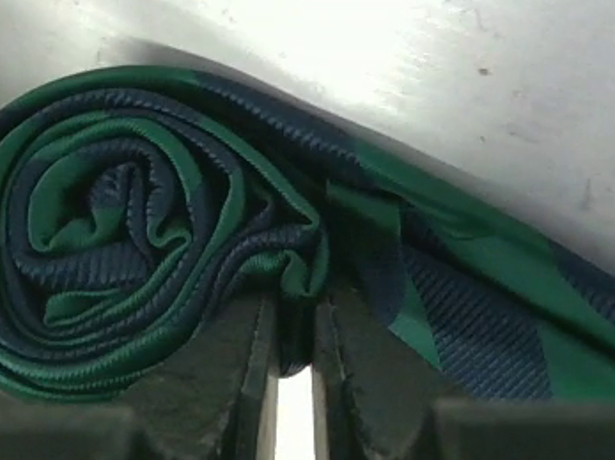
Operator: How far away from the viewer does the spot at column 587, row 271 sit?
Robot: roughly 12.1 centimetres
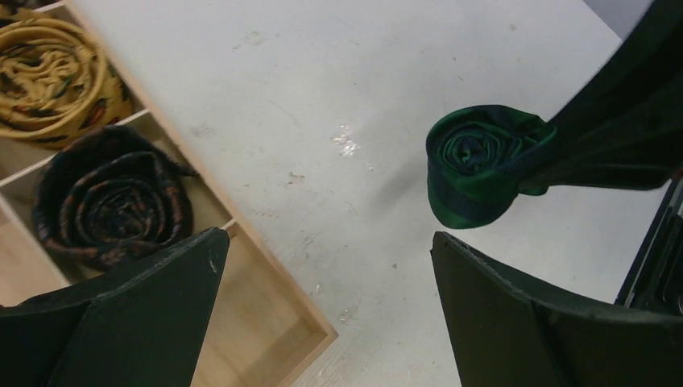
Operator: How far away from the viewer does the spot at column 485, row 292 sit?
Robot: roughly 9.3 centimetres
